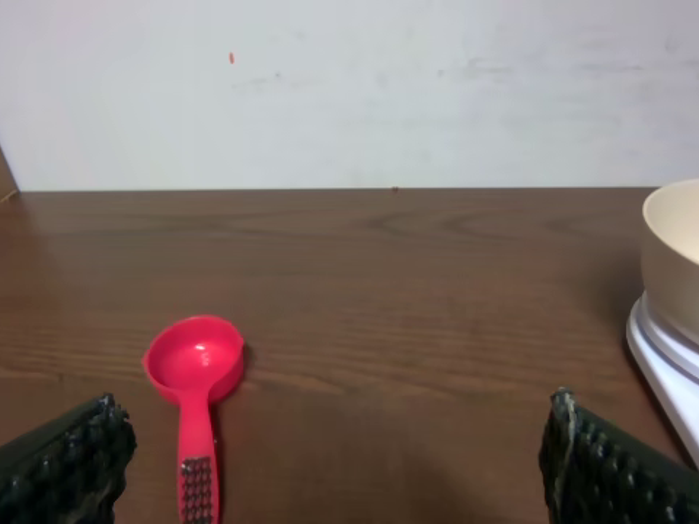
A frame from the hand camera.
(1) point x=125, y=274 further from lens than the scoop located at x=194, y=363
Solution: yes
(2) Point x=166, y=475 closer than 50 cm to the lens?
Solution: yes
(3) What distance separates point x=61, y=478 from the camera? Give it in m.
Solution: 0.075 m, roughly.
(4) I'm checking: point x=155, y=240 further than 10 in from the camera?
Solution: yes
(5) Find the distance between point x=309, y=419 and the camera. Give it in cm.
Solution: It's roughly 30.2 cm from the lens.
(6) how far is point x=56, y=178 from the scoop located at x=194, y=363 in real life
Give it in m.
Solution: That's roughly 0.469 m.
